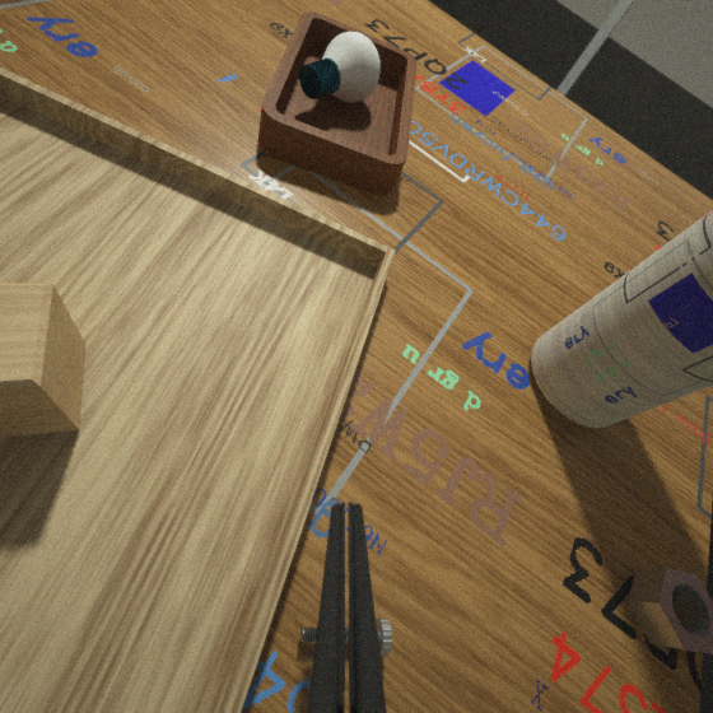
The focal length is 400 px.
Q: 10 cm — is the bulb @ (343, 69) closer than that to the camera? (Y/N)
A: N
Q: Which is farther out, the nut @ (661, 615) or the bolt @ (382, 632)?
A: The more distant is the nut.
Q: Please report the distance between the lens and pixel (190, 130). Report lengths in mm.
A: Looks like 207 mm.
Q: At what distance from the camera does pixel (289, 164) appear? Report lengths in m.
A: Approximately 0.218 m.
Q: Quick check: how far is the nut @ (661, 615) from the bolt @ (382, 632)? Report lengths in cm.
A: About 10.8 cm.
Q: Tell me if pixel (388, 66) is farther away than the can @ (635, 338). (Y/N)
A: Y
